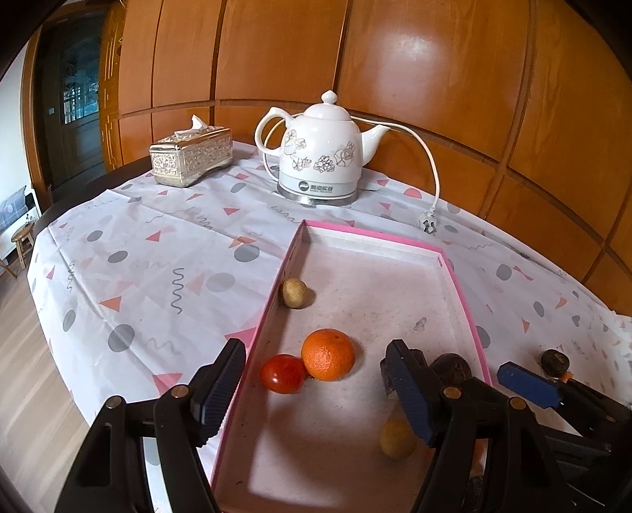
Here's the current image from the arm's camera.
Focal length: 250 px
### How do the surface at <390, 476> and the surface at <283, 86> compare, which is closer to the camera?
the surface at <390, 476>

### Find the distance between the surface at <412, 401> and the camera. No need to be exact.
7 centimeters

### What distance separates the surface at <211, 163> from the surface at <390, 476>? No need to be exact.
57 centimeters

### Work out how far the surface at <211, 163> is from the camera's viewpoint. No need to be exact.
47 centimeters

